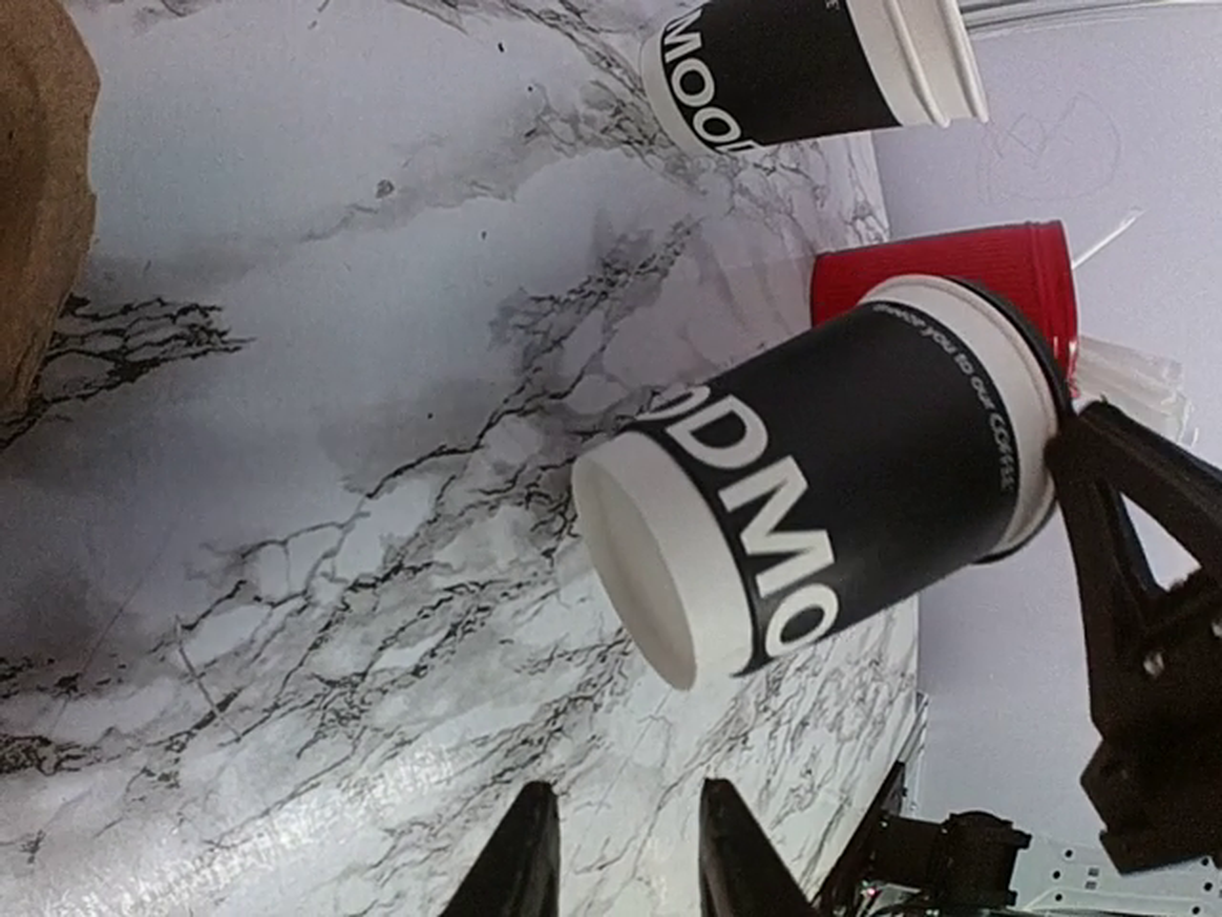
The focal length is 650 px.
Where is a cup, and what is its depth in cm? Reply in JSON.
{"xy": [766, 511], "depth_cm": 12.4}
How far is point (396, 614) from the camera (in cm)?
14.9
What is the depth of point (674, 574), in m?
0.120
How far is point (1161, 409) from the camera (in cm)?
24.5
